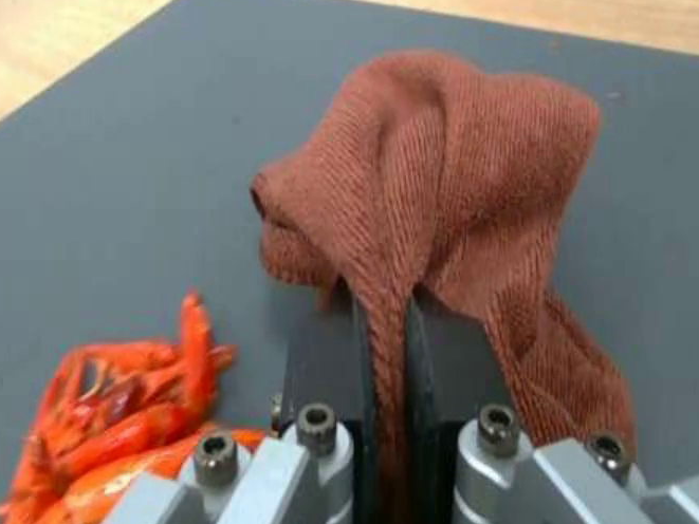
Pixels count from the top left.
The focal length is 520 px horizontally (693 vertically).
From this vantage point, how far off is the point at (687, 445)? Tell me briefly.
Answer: Estimated at 14.6cm.
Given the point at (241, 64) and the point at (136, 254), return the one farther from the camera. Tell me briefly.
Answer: The point at (241, 64), by depth.
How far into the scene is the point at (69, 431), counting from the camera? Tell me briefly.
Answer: Estimated at 16.8cm.
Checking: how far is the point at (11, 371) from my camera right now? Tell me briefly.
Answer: Estimated at 20.4cm.
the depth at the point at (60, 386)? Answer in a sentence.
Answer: The point at (60, 386) sits about 18.8cm away.
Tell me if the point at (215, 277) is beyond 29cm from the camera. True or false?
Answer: False.
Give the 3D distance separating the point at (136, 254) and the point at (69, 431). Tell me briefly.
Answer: roughly 8.1cm
